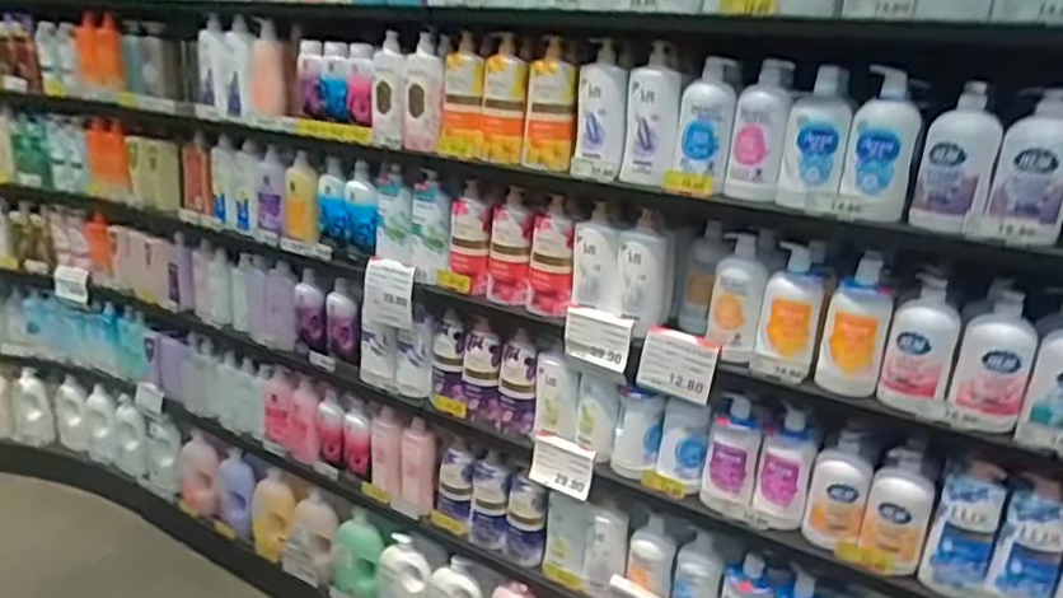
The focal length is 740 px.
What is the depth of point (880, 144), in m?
1.202
